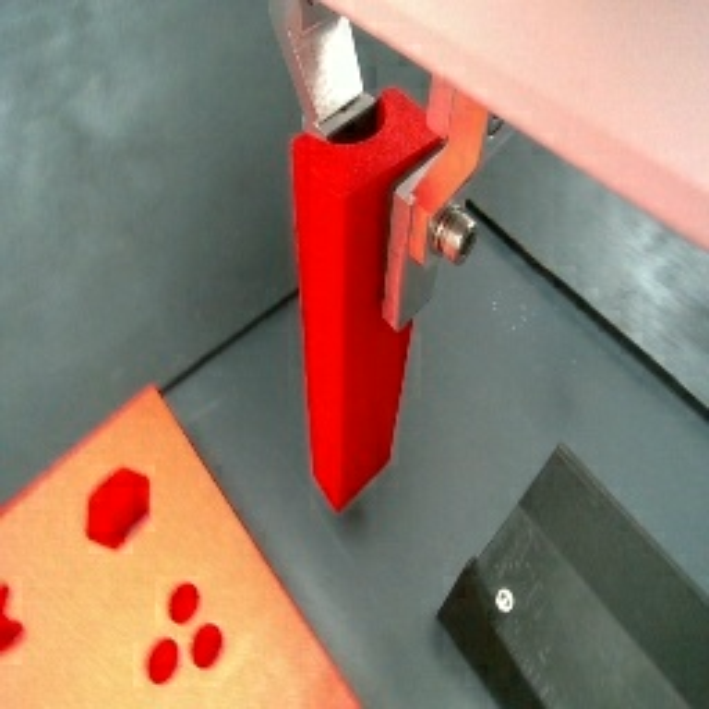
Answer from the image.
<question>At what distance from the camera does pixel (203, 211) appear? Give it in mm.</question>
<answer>Somewhere near 321 millimeters.</answer>
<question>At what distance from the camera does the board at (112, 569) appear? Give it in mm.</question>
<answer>Somewhere near 217 millimeters.</answer>
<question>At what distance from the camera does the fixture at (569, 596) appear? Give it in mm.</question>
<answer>Somewhere near 252 millimeters.</answer>
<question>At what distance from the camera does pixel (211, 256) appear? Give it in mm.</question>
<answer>Somewhere near 326 millimeters.</answer>
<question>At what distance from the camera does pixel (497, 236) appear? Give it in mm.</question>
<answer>Somewhere near 399 millimeters.</answer>
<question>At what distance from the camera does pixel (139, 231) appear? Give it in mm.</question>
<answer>Somewhere near 301 millimeters.</answer>
